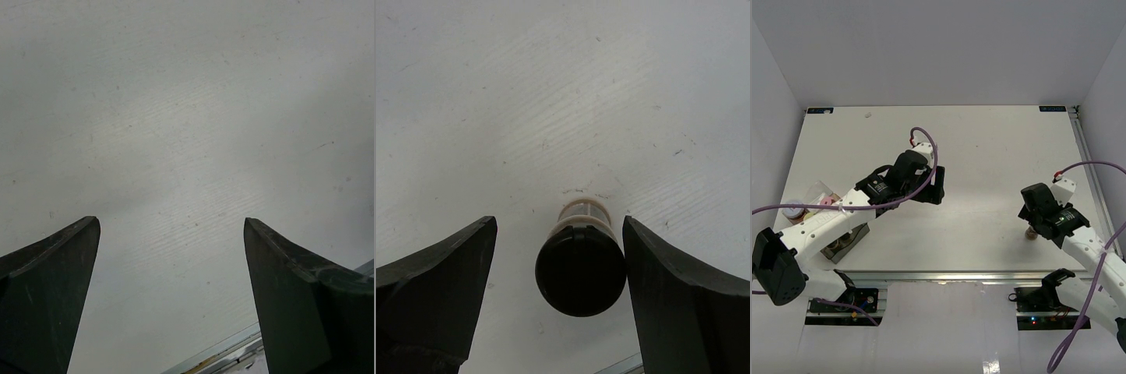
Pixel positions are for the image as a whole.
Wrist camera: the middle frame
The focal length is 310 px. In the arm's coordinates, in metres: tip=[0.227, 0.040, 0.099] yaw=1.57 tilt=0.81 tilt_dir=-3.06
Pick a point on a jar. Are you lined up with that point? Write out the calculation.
Jar: pixel (580, 258)
Going straight down, the gripper lands at: (559, 225)
Error right in the image ≈ 0.012 m
Error up in the image ≈ -0.009 m
Image right, in the arm's axes = (cos(yaw), sin(yaw)) = (cos(1.57), sin(1.57)) = (0.001, 1.000)
Image up, in the arm's axes = (-sin(yaw), cos(yaw)) = (-1.000, 0.001)
Move = error right × image right + error up × image up = 0.012 × (0.001, 1.000) + (-0.009) × (-1.000, 0.001) = (0.009, 0.012) m
New position = tip + move = (0.227, 0.040) + (0.009, 0.012) = (0.236, 0.052) m
Distance to move = √(0.009² + 0.012²) = 0.015 m
Lined up (within 0.02 m)? 0.015 < 0.02, so yes
